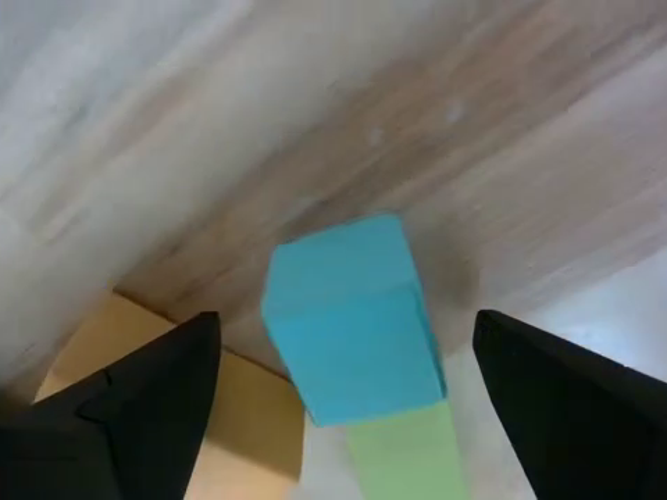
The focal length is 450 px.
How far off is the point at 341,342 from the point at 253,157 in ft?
0.141

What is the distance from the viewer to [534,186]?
3.99 inches

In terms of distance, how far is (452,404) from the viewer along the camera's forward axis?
13.3cm

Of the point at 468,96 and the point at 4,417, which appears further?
the point at 4,417

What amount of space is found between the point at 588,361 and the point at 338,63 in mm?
70

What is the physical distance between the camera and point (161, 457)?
0.073 m

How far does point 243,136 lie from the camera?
94 mm

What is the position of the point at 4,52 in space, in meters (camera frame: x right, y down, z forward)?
(-0.065, -0.039, 0.085)

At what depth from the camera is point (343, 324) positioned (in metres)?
0.085

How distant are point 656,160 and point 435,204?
47mm

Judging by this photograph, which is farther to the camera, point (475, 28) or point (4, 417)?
point (4, 417)

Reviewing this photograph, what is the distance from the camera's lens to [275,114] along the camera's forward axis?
9.2 centimetres

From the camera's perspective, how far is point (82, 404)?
0.199ft

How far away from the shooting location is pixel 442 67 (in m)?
0.089

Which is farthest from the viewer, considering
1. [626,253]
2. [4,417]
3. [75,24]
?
[4,417]

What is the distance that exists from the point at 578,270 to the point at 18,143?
0.432 feet

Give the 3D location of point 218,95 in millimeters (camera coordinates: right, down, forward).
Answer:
(-23, -31, 90)

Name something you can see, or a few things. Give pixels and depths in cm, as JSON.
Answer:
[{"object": "light blue block", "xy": [353, 334], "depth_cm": 8.6}, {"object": "orange block", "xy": [252, 418], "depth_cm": 11.0}, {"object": "green block", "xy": [405, 452], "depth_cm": 14.2}]
